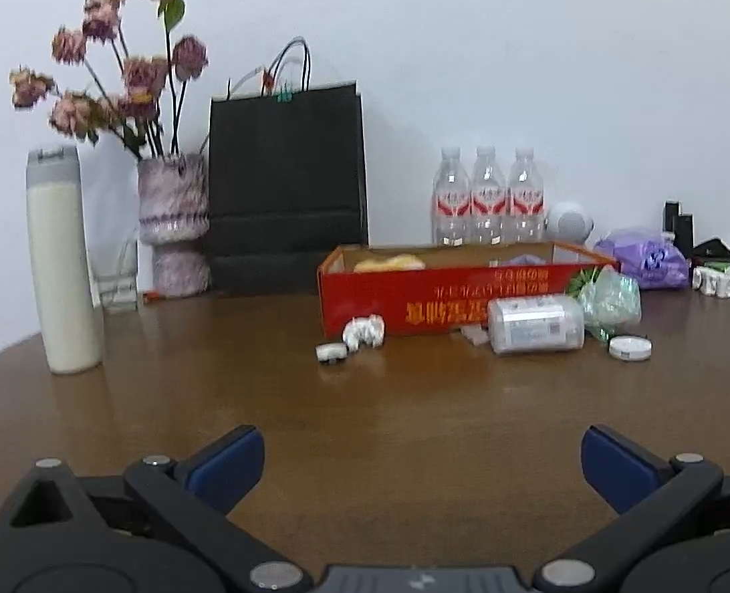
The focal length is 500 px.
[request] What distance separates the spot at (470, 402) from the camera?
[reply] 0.34m from the camera.
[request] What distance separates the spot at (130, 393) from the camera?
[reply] 0.39m from the camera.
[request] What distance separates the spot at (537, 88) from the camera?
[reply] 0.79m from the camera.
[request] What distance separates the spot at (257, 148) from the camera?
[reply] 0.75m from the camera.
